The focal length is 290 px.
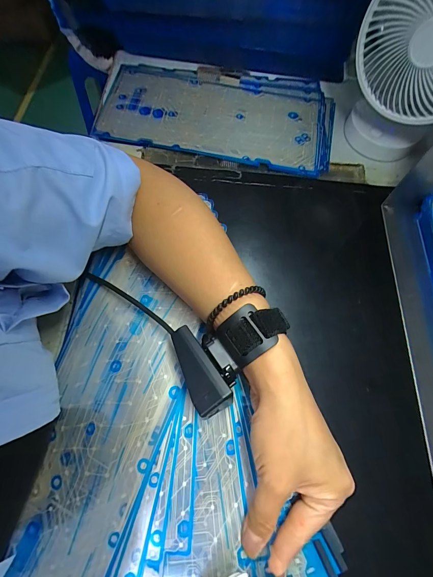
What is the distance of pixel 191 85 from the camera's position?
0.41 metres

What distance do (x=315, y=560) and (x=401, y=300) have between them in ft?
0.82

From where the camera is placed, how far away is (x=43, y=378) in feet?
0.75

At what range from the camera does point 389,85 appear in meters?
0.31

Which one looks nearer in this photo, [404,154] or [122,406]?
[122,406]

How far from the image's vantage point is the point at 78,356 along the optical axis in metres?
0.27

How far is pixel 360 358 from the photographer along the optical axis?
29.4 cm

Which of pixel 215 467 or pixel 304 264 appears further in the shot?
pixel 304 264

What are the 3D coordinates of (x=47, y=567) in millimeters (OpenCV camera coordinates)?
(-129, 214, 218)

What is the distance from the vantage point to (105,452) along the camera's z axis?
0.24 m

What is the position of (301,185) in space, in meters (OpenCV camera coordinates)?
(0.111, -0.134, 0.370)

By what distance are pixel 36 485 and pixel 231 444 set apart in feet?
0.55

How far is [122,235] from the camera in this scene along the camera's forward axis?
24.9cm

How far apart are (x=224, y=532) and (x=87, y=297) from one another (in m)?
0.23

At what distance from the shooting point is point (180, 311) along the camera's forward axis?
0.918 feet

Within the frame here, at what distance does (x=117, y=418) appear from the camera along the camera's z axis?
9.59 inches

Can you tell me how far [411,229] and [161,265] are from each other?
30.6cm

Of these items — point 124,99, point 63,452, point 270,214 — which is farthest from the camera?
point 124,99

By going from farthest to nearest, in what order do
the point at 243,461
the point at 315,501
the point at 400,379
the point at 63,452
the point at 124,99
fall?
1. the point at 124,99
2. the point at 400,379
3. the point at 63,452
4. the point at 243,461
5. the point at 315,501

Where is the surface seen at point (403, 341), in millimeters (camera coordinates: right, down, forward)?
(196, 56, 298)

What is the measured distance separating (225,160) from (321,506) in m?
0.37

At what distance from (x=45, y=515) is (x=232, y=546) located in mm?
154

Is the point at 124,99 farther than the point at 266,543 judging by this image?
Yes
